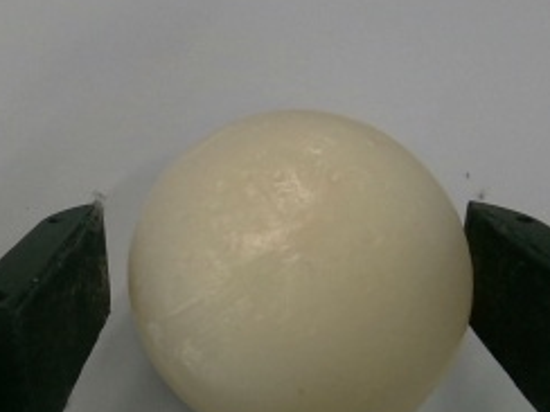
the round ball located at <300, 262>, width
6.5 cm.

